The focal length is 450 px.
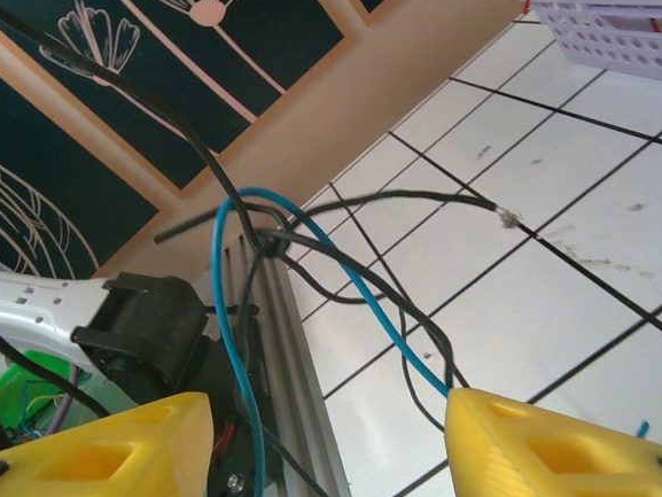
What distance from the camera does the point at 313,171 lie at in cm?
66.4

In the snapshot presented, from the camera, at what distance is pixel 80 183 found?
0.597 m

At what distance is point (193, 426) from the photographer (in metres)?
0.081

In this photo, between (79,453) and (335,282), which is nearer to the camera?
(79,453)

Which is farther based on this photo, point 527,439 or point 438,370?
point 438,370

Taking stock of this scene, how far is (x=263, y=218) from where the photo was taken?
68.2 cm

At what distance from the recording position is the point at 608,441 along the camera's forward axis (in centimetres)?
6.8

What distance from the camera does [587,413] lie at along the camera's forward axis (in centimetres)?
22.8

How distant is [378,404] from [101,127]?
0.494 metres

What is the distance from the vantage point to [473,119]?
473 millimetres

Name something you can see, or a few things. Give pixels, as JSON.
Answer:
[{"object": "blue cable", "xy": [226, 335]}]

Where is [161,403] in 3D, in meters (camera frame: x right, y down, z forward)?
(-0.032, 0.029, 0.083)

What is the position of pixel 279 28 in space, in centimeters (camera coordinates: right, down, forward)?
(-6.6, -28.1, 57.3)

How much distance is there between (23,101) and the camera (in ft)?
1.765

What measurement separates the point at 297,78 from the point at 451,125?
0.748 feet

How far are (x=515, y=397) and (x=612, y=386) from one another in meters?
0.049

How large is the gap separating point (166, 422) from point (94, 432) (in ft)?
0.037

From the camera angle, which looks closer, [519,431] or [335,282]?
[519,431]
